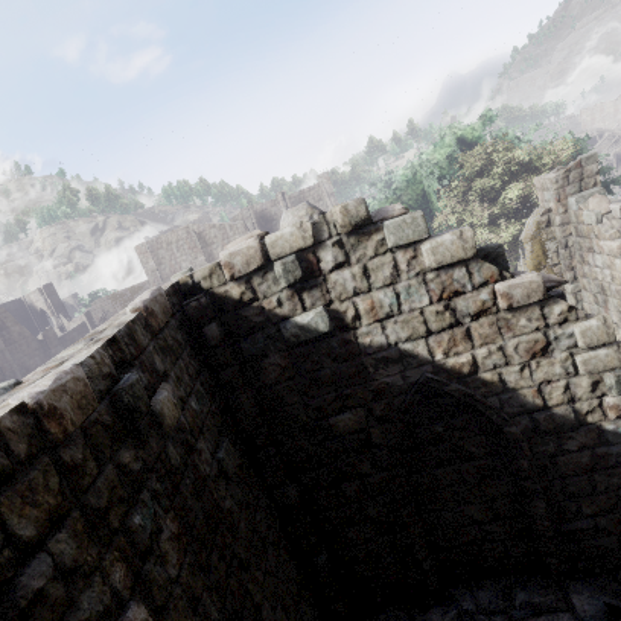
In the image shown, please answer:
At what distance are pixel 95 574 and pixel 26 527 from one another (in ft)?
2.15

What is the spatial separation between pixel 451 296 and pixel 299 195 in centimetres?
5146

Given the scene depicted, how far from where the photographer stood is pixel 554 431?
24.6 ft

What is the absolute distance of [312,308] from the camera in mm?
7171

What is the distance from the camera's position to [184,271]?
7.47 metres

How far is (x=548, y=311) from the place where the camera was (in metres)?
7.23

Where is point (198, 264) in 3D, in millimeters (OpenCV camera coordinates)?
(-11306, -4445, 48357)

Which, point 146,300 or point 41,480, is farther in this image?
point 146,300

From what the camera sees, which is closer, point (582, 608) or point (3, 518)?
point (3, 518)

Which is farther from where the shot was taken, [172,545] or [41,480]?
[172,545]

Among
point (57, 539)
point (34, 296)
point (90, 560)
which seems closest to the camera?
point (57, 539)

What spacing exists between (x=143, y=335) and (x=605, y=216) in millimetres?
14139

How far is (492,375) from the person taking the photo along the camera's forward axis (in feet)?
24.2

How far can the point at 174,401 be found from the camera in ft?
16.0

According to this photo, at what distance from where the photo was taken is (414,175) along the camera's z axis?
3768 centimetres

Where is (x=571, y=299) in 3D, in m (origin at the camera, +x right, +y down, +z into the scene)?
(8.12, -0.23, 16.65)

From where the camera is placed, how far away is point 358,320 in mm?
7205

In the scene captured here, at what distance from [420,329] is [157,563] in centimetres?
492

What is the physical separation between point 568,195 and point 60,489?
16.7 metres

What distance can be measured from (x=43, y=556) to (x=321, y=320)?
5066 mm

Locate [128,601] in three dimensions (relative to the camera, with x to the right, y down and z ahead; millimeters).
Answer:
(-1250, 2000, 3001)

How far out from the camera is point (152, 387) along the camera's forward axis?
183 inches

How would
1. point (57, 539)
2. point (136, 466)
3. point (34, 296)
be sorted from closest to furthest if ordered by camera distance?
point (57, 539), point (136, 466), point (34, 296)
